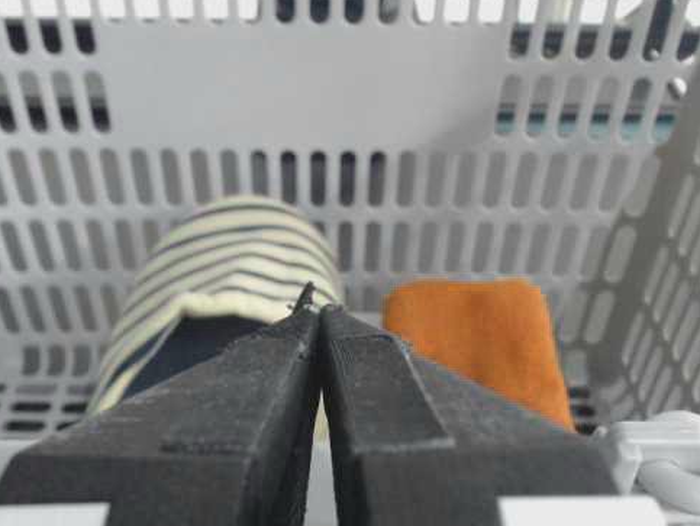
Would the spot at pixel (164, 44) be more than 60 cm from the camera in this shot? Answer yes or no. No
